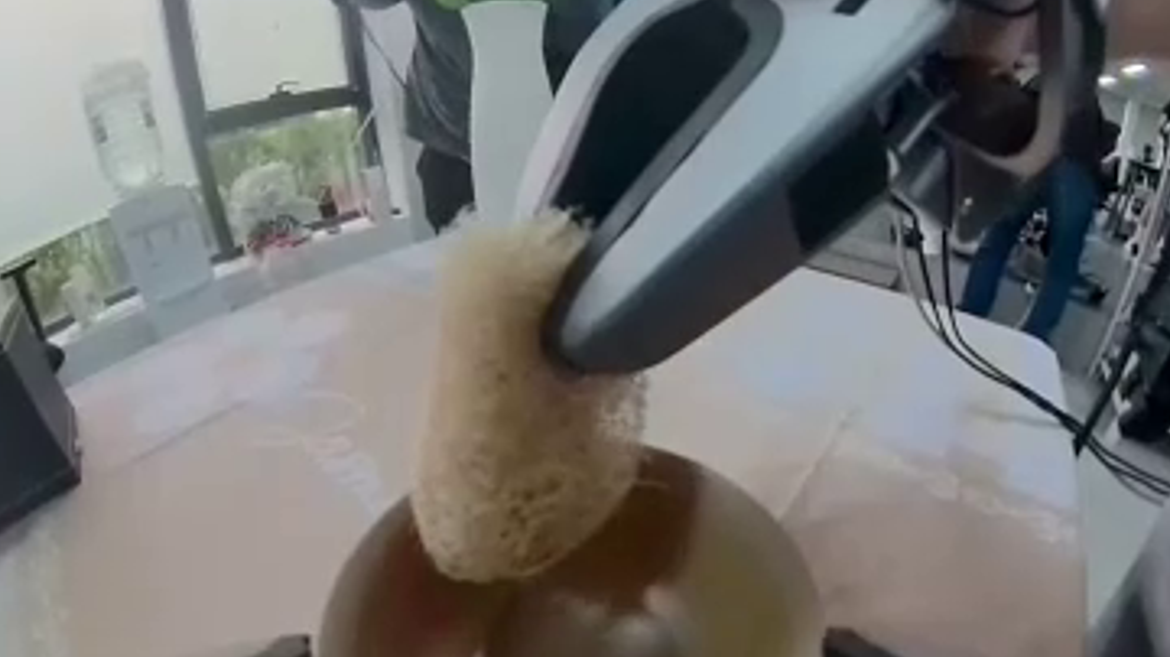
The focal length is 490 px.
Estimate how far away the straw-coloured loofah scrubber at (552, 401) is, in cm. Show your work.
Physical size ≈ 5.0 cm
Edges: (431, 386), (640, 413)
Apparent size = √((640 - 431)² + (413 - 386)²) = 211 px
Depth = focal length · physical size / apparent size = 490 · 5.0 / 211 = 11.6 cm
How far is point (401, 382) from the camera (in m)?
0.272
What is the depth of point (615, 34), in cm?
11.1
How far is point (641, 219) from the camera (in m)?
0.089
